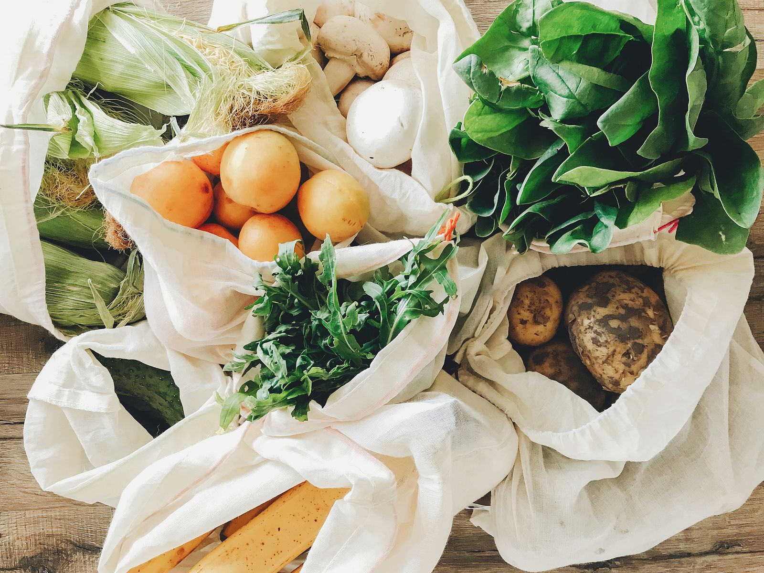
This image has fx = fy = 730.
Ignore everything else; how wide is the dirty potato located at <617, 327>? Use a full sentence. Side to side, the width of the dirty potato located at <617, 327> is about 7.5 cm.
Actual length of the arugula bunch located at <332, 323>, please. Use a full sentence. At its longest, the arugula bunch located at <332, 323> measures roughly 19.5 cm.
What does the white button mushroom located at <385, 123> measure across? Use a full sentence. The width of the white button mushroom located at <385, 123> is 5.1 cm.
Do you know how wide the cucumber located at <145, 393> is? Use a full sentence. The cucumber located at <145, 393> measures 4.4 cm across.
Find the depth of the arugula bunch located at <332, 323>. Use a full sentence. The distance from the camera to the arugula bunch located at <332, 323> is 46.0 cm.
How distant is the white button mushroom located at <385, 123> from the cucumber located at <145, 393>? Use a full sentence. A straight line from the cucumber located at <145, 393> to the white button mushroom located at <385, 123> would be 28.1 cm long.
